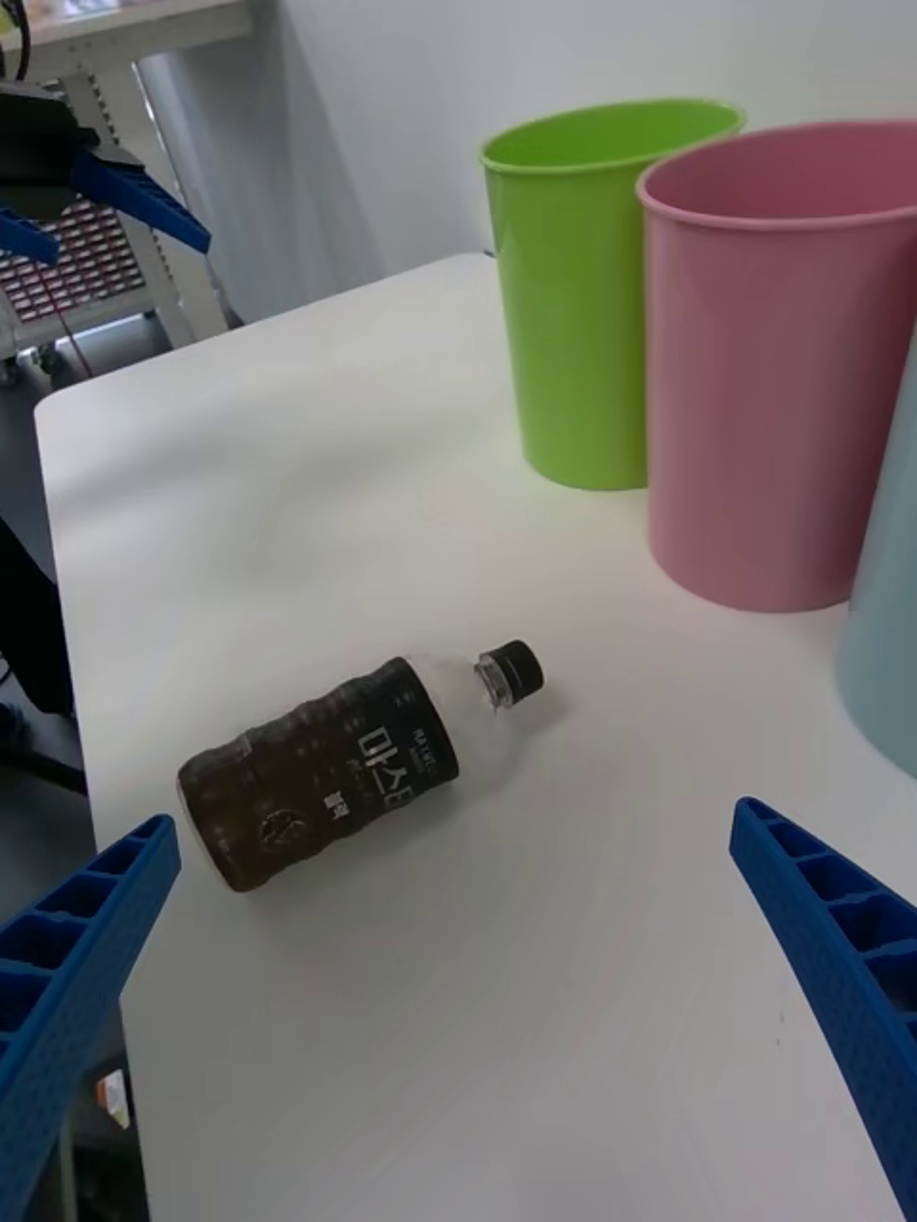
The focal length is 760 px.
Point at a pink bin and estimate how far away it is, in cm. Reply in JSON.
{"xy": [782, 308], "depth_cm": 32.6}
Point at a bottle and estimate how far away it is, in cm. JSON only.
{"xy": [258, 804], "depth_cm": 33.4}
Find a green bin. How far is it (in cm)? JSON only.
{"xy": [568, 226], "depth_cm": 43.8}
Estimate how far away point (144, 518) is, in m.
0.64
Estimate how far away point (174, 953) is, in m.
0.35
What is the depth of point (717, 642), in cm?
43.7
